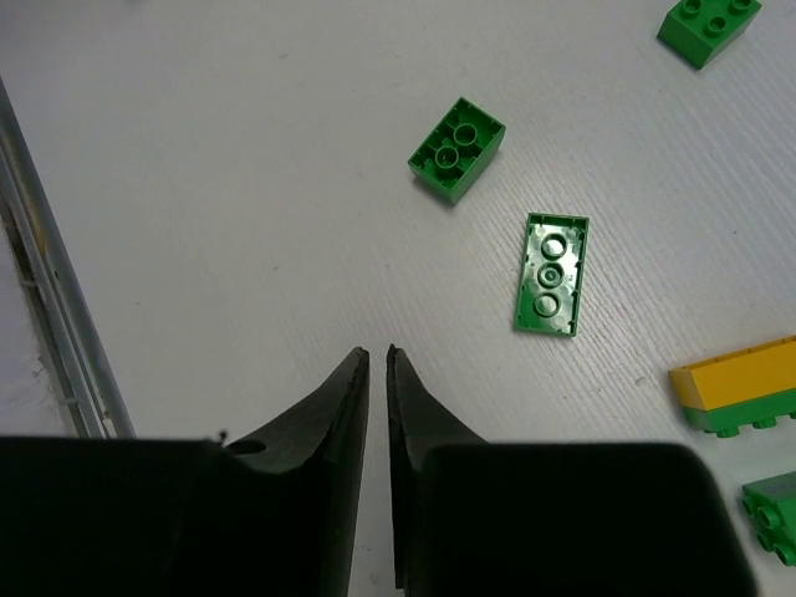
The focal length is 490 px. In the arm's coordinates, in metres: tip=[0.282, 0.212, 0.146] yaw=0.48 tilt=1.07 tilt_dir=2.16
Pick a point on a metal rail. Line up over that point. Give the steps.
Metal rail: at (49, 311)
Where the gripper would land: (433, 374)
Gap right in the picture ≈ -0.273 m
Gap up in the picture ≈ 0.043 m
Picture right, in the arm's axes = (cos(yaw), sin(yaw)) = (cos(0.48), sin(0.48)) = (0.887, 0.462)
Picture up, in the arm's axes = (-sin(yaw), cos(yaw)) = (-0.462, 0.887)
Move = gap right × picture right + gap up × picture up = -0.273 × (0.887, 0.462) + 0.043 × (-0.462, 0.887) = (-0.262, -0.088) m
New position = tip + move = (0.282, 0.212) + (-0.262, -0.088) = (0.020, 0.124) m
Length of the move = √((-0.262)² + (-0.088)²) = 0.276 m
Lined up to begin with (within 0.02 m)? 0.276 ≥ 0.02, so no
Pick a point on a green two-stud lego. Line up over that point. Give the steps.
Green two-stud lego: at (457, 152)
Where the gripper would land: (433, 374)
Gap right in the picture ≈ 0.018 m
Gap up in the picture ≈ 0.120 m
Picture right, in the arm's axes = (cos(yaw), sin(yaw)) = (cos(0.48), sin(0.48)) = (0.887, 0.462)
Picture up, in the arm's axes = (-sin(yaw), cos(yaw)) = (-0.462, 0.887)
Move = gap right × picture right + gap up × picture up = 0.018 × (0.887, 0.462) + 0.120 × (-0.462, 0.887) = (-0.039, 0.115) m
New position = tip + move = (0.282, 0.212) + (-0.039, 0.115) = (0.243, 0.327) m
Length of the move = √((-0.039)² + 0.115²) = 0.121 m
Lined up to begin with (within 0.02 m)? 0.121 ≥ 0.02, so no
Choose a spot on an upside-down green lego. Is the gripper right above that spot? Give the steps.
Upside-down green lego: at (552, 275)
Where the gripper would land: (433, 374)
Gap right in the picture ≈ 0.067 m
Gap up in the picture ≈ 0.053 m
Picture right, in the arm's axes = (cos(yaw), sin(yaw)) = (cos(0.48), sin(0.48)) = (0.887, 0.462)
Picture up, in the arm's axes = (-sin(yaw), cos(yaw)) = (-0.462, 0.887)
Move = gap right × picture right + gap up × picture up = 0.067 × (0.887, 0.462) + 0.053 × (-0.462, 0.887) = (0.035, 0.078) m
New position = tip + move = (0.282, 0.212) + (0.035, 0.078) = (0.317, 0.290) m
Length of the move = √(0.035² + 0.078²) = 0.085 m
Lined up (within 0.02 m)? 0.085 ≥ 0.02, so no
